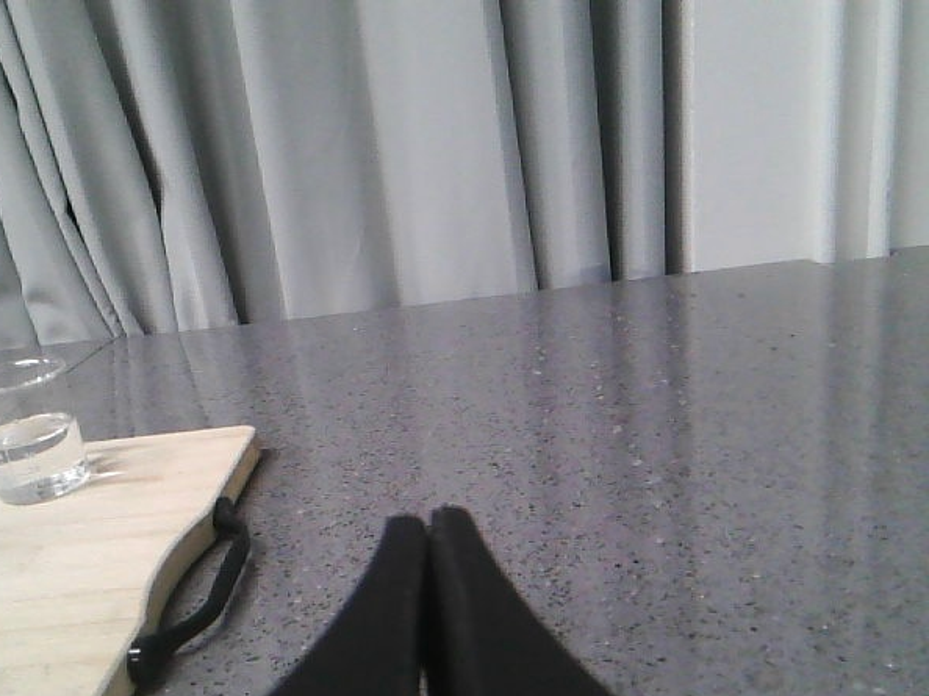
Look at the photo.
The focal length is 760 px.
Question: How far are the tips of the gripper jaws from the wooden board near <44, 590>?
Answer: approximately 24.5 cm

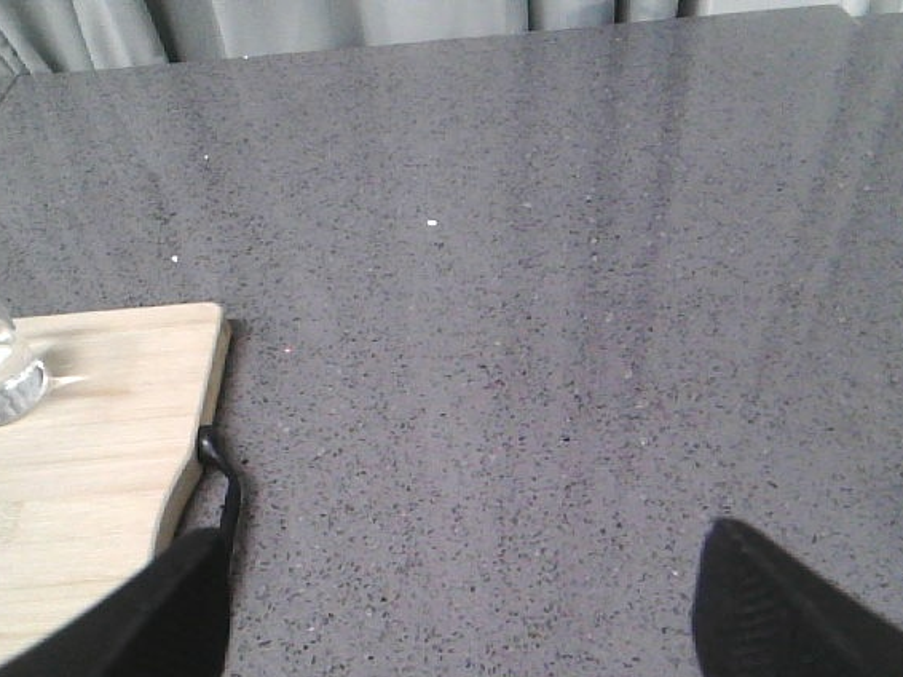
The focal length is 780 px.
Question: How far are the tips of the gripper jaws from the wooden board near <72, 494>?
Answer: approximately 27.5 cm

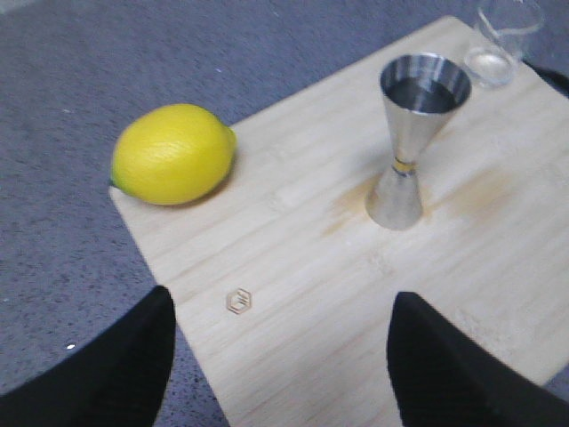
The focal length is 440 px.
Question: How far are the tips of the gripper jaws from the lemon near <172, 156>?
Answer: approximately 19.5 cm

